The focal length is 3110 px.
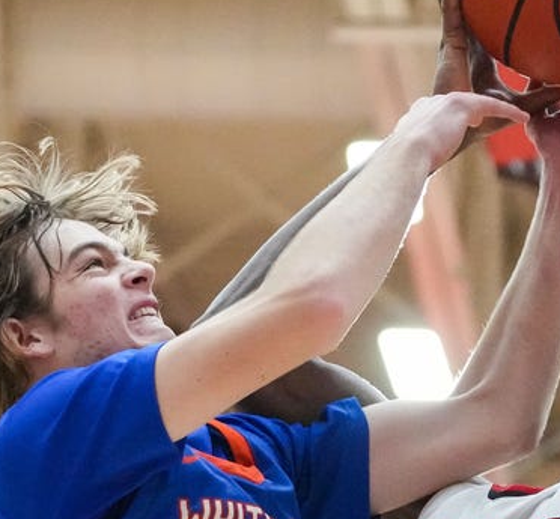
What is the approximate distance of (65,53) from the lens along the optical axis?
16.4 meters

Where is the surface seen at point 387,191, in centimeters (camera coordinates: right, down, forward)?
(17, -11, 493)

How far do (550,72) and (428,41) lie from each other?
9.23m

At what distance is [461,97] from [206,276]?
16743mm

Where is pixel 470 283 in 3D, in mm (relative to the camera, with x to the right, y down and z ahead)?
(1076, 136, 17531)

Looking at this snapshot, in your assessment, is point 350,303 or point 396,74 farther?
point 396,74

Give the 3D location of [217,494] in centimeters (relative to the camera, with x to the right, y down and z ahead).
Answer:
(-10, 39, 510)

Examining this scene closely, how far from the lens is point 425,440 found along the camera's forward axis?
18.6 feet

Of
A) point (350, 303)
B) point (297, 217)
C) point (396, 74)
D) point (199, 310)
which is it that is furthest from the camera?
point (199, 310)

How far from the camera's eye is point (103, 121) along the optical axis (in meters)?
18.4

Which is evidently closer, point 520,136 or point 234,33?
point 520,136

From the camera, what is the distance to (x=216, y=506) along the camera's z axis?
16.6ft

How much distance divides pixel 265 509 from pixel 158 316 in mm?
409

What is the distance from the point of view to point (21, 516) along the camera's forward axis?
488cm

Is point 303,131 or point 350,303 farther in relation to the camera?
point 303,131

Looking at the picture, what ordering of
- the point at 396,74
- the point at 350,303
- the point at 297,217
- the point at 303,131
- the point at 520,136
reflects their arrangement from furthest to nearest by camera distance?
the point at 303,131, the point at 396,74, the point at 520,136, the point at 297,217, the point at 350,303

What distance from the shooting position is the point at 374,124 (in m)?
17.9

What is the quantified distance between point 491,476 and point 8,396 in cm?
1367

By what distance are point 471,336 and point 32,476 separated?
13.0 m

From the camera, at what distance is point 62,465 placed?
480cm

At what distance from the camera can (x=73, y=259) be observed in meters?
5.29

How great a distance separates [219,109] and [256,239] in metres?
4.29

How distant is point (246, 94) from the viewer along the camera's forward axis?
1653cm
